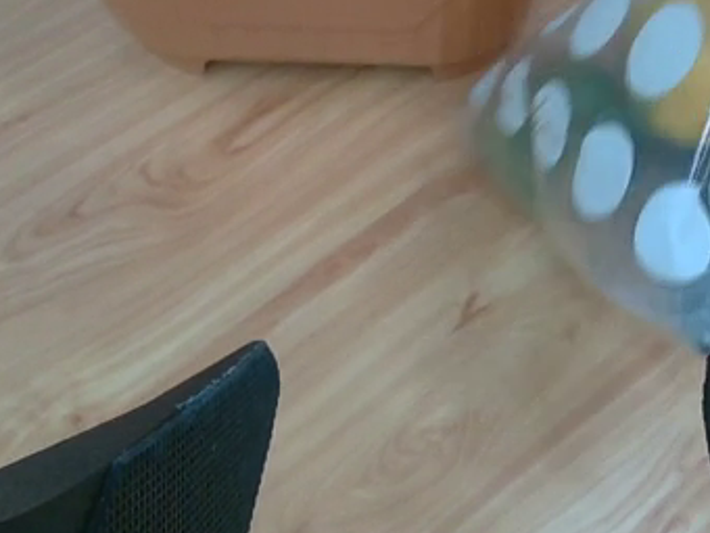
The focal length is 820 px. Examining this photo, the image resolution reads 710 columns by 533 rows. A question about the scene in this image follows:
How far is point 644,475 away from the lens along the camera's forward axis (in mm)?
377

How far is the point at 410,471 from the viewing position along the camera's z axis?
0.386 m

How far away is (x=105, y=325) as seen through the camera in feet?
1.395

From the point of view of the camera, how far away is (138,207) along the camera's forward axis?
449mm

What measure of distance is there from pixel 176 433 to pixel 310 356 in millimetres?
302

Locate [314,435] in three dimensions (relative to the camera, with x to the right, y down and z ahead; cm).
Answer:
(-1.8, 8.0, 39.7)

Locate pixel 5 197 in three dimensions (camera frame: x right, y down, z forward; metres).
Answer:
(-0.179, -0.036, 0.456)

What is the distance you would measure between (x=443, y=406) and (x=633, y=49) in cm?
20.4

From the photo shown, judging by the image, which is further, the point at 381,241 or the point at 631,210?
the point at 381,241

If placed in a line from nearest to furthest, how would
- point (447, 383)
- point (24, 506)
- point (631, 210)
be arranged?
point (24, 506)
point (631, 210)
point (447, 383)

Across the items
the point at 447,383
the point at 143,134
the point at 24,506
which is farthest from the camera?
the point at 143,134

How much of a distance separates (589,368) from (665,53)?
0.648 feet

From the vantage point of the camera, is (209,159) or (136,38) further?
(136,38)

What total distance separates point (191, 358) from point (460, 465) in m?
0.141

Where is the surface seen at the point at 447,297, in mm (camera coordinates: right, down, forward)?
(48, 16, 418)

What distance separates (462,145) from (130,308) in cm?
19.2

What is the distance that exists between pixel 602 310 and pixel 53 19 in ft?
1.152

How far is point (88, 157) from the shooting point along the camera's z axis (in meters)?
0.462

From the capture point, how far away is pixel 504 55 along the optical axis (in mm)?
470

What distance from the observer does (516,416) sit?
1.285 ft

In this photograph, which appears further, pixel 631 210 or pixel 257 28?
pixel 257 28

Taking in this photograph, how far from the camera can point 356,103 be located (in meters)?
0.464

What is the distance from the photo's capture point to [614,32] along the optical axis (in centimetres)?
26.7
